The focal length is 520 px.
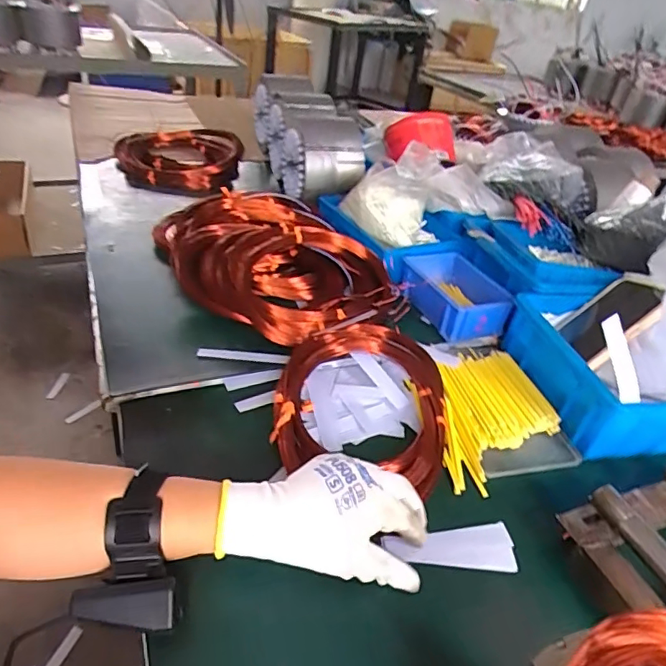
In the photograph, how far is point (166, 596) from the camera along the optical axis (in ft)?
1.124

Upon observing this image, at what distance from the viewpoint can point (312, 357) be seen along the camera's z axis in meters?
0.555

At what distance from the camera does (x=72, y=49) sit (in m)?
1.495

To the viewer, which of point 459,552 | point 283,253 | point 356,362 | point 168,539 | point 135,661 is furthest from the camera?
point 135,661

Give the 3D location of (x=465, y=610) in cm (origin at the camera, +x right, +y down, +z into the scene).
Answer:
(10.0, 21.0, 39.6)

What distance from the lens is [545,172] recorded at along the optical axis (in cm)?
87.2

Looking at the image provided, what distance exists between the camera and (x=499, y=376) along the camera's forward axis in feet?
1.983

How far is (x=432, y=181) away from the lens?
802mm

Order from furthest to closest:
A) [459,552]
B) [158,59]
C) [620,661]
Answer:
[158,59]
[459,552]
[620,661]

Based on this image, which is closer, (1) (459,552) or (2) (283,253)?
(1) (459,552)

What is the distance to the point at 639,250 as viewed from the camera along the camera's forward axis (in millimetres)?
696

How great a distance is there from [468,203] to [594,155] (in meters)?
0.489

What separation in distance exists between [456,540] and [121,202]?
0.775m

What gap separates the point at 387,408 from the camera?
55.1 centimetres

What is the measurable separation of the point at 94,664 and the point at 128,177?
941 millimetres

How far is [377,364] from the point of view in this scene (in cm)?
61.3

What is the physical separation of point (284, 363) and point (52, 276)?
1647 millimetres

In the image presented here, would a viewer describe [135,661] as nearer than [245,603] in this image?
No

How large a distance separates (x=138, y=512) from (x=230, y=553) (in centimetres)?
7.1

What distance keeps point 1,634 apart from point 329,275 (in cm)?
97.9

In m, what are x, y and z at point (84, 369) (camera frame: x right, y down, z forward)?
(-0.793, 0.116, 1.666)

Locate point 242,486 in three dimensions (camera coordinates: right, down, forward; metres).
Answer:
(-0.068, 0.115, 0.393)
